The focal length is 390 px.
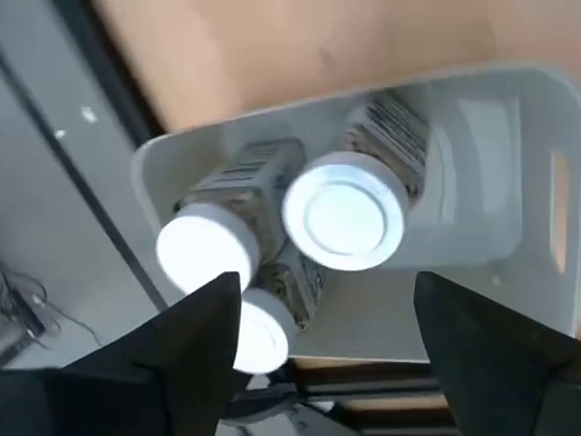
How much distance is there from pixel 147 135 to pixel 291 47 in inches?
4.44

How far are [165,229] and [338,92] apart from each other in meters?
0.120

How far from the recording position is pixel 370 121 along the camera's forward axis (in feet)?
0.581

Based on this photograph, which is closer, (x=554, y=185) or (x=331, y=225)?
(x=331, y=225)

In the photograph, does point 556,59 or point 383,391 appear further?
point 383,391

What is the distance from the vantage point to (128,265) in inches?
63.13

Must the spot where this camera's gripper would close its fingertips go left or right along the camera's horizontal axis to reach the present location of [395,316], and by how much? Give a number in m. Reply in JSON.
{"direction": "right", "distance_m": 0.049}

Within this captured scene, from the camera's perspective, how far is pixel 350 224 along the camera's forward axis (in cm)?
14.4

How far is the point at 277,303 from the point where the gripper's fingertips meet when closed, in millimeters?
78

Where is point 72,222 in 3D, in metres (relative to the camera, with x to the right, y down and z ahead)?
(-0.882, 0.018, 1.590)

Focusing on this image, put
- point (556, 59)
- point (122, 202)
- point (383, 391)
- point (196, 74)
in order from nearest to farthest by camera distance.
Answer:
1. point (556, 59)
2. point (196, 74)
3. point (383, 391)
4. point (122, 202)

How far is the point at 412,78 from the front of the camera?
210mm

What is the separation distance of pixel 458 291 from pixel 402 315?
15.1cm

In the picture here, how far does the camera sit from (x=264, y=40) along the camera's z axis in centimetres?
22.7

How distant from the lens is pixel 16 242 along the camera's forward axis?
5.789 ft

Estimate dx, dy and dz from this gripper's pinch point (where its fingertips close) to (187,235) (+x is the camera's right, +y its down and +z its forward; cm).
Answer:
(-5.6, -1.3, 5.7)

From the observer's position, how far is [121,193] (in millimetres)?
1430

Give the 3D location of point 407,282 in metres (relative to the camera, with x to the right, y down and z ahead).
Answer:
(0.076, 0.042, 0.252)

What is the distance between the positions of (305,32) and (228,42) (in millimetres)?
49

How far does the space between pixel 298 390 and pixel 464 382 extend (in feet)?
0.865

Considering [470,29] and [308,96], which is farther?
[308,96]

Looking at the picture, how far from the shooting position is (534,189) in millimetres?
216

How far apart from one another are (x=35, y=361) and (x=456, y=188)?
8.713ft

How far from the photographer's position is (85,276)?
1.730 meters

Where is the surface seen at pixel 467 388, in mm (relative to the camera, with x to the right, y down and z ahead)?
(35, 34, 77)

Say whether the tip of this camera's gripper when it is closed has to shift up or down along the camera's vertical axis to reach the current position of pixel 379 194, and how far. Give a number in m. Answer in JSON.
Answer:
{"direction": "up", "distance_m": 0.029}

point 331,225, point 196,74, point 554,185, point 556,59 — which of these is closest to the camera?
point 331,225
